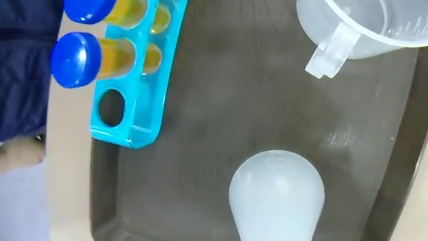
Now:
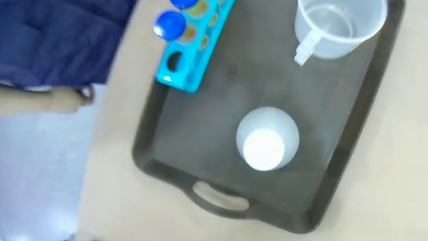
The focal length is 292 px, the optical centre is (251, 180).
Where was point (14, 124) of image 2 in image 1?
hidden
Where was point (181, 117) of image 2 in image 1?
[146, 175]
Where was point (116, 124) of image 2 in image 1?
[68, 191]
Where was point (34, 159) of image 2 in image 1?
[29, 187]
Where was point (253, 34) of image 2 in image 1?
[230, 32]
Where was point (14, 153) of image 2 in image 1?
[8, 183]
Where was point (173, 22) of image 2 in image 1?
[74, 54]
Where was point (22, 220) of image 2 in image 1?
out of view
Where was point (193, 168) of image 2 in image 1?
out of view
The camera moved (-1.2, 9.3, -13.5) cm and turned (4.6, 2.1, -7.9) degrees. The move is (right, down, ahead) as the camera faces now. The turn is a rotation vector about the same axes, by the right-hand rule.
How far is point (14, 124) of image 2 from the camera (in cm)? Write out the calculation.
In image 1: hidden, so can't triangulate
Depth by eye ≈ 140.7 cm
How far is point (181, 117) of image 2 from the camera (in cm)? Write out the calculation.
In image 1: (146, 175)
Lens distortion: too large to triangulate
Depth by eye ≈ 40.5 cm
